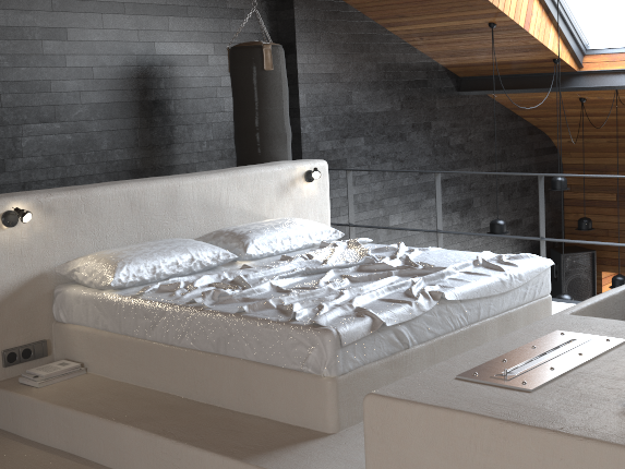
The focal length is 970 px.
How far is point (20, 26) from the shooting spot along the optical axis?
660cm

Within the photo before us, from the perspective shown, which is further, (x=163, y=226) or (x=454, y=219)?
(x=454, y=219)

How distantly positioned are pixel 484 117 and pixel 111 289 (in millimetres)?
6393

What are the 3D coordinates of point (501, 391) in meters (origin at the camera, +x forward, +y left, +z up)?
(3.13, -0.62, -0.51)

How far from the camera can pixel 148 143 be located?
7.45 metres

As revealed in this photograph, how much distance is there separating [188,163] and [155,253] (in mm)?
2689

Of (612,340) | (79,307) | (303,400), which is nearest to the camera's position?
(612,340)

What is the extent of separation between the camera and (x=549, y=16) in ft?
28.5

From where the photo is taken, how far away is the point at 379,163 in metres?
9.19

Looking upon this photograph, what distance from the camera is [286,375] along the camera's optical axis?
4.05 m

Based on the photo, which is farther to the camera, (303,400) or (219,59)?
(219,59)

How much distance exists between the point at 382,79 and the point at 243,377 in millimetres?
5441

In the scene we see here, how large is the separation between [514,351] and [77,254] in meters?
2.68

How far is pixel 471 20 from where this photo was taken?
846 cm

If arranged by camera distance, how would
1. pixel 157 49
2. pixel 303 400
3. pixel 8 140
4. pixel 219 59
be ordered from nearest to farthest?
pixel 303 400, pixel 8 140, pixel 157 49, pixel 219 59

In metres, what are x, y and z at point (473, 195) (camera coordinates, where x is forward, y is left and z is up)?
(10.41, -1.75, 0.42)

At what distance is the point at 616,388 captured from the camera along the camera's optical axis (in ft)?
10.1

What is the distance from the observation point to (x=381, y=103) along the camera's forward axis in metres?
9.16

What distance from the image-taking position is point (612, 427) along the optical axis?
2732 millimetres

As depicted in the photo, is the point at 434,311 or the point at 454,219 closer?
the point at 434,311

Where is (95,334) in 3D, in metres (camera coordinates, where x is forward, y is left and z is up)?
(4.95, 1.08, -0.50)

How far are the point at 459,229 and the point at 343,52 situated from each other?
2555 mm

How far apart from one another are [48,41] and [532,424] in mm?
5015
